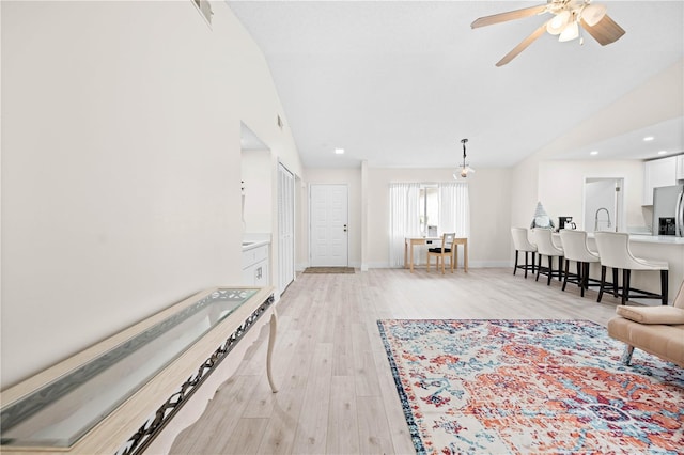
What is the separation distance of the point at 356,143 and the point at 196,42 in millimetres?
3931

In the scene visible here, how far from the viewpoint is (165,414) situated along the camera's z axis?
800mm

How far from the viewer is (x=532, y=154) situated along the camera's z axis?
240 inches

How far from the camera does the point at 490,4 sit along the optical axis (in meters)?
2.68

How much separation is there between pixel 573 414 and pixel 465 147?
501 centimetres

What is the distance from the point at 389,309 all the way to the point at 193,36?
3.33 m

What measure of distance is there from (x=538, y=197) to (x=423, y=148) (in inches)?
101

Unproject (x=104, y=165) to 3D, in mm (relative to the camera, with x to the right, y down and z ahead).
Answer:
(-957, -252, 1152)

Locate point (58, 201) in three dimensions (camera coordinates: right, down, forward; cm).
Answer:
(-96, -9, 97)

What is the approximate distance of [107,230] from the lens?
1179 mm

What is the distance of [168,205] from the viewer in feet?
5.22

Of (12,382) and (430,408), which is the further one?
(430,408)

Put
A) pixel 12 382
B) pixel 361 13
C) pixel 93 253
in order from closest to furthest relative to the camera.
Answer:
pixel 12 382
pixel 93 253
pixel 361 13

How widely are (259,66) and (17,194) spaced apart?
9.54 feet

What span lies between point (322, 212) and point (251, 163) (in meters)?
3.41

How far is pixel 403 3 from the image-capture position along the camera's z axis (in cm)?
262

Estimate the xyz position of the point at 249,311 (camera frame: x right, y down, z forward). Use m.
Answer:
(-0.48, 0.43, 1.48)

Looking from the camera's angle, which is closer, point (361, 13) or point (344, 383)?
point (344, 383)

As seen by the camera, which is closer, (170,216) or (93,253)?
(93,253)

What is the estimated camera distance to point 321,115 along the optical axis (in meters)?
4.67

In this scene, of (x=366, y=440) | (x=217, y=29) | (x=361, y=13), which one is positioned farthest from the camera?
(x=361, y=13)

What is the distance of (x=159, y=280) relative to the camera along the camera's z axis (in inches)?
60.0

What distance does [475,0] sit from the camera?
262 centimetres
